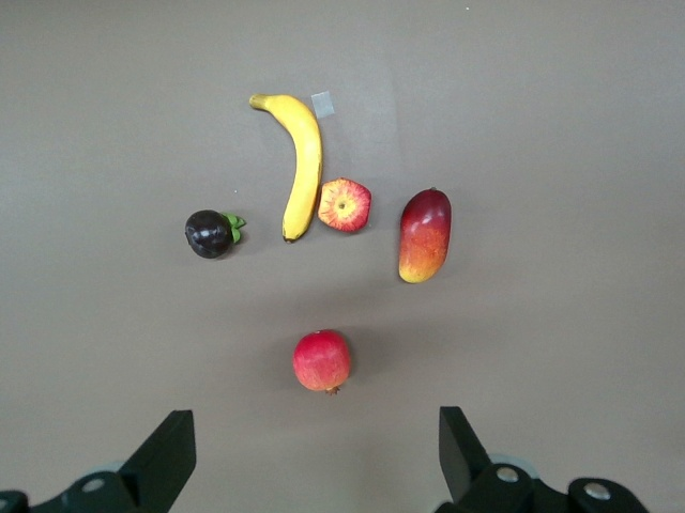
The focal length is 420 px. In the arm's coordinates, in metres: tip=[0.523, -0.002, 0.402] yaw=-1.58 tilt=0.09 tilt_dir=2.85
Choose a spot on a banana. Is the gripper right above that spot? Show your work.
Banana: at (291, 112)
Spot straight below the gripper: (345, 254)
Gap right in the picture ≈ -0.062 m
Gap up in the picture ≈ 0.183 m
Picture right, in the arm's axes = (cos(yaw), sin(yaw)) = (cos(-1.58), sin(-1.58)) = (-0.009, -1.000)
Picture up, in the arm's axes = (-sin(yaw), cos(yaw)) = (1.000, -0.009)
Move = gap right × picture right + gap up × picture up = -0.062 × (-0.009, -1.000) + 0.183 × (1.000, -0.009) = (0.184, 0.060) m
Target = tip + move = (0.523, -0.002) + (0.184, 0.060) = (0.707, 0.058) m
Distance to move = √(0.184² + 0.060²) = 0.194 m
Lined up (within 0.02 m)? 0.194 ≥ 0.02, so no
